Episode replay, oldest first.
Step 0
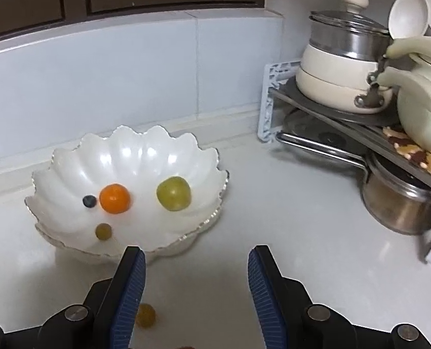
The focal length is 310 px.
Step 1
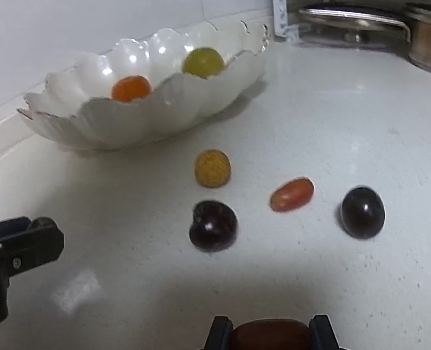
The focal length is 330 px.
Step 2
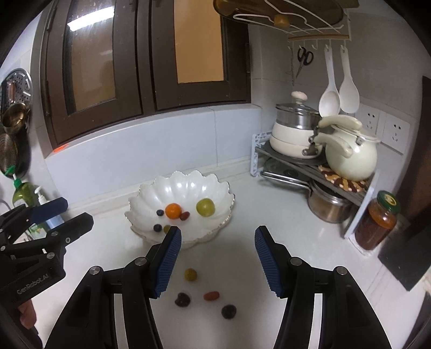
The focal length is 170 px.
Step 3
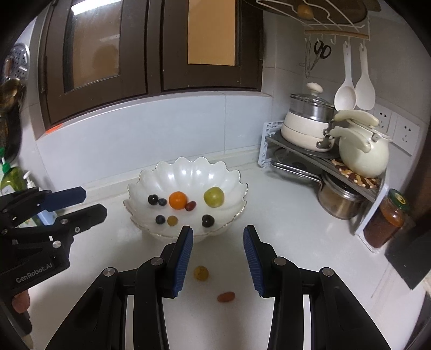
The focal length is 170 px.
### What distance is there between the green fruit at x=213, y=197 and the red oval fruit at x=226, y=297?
Approximately 0.220 m

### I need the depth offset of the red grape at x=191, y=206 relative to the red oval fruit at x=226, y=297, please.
Approximately 0.163 m

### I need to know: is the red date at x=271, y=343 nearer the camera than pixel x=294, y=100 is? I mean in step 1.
Yes

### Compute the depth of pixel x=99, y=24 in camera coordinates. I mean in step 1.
Approximately 0.434 m

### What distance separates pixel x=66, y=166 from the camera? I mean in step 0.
Approximately 0.463 m

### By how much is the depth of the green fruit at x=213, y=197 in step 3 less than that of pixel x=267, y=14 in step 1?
0.199 m

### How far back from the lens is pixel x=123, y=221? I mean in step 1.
Approximately 0.223 m

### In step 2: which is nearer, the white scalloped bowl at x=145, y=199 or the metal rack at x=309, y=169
The metal rack

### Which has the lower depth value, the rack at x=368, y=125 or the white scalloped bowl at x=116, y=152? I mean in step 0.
The rack

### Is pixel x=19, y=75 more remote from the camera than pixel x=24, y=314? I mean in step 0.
Yes

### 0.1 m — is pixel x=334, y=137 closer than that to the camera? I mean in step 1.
No

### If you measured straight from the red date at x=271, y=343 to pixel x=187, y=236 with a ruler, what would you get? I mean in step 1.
Approximately 0.106 m

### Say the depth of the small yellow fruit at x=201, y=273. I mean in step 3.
Approximately 0.254 m

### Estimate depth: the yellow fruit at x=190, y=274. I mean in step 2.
Approximately 0.285 m

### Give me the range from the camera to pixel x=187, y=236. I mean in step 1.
Approximately 0.198 m

